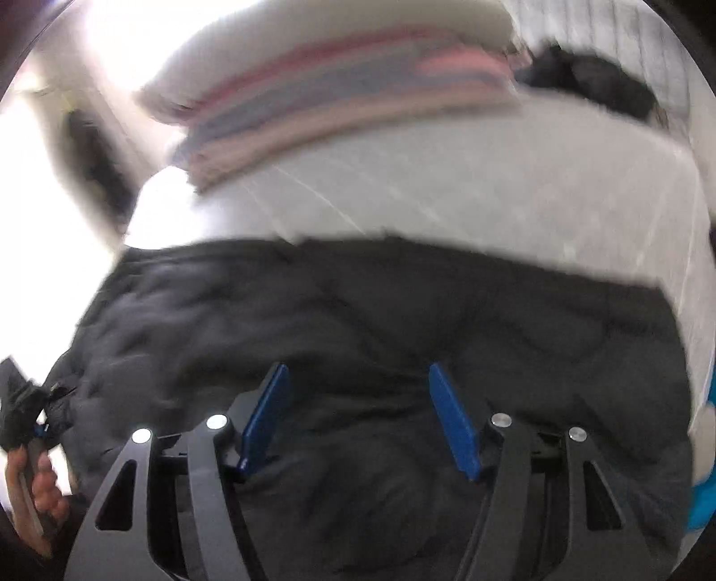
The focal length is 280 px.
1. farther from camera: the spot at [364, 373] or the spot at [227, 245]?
the spot at [227, 245]
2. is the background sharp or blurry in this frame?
blurry
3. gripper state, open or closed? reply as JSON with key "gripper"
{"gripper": "open"}
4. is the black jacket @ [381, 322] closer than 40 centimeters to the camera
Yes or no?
yes
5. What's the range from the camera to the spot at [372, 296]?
21.2 centimeters
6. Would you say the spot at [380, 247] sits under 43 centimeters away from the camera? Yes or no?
yes
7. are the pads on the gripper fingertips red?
No, they're blue
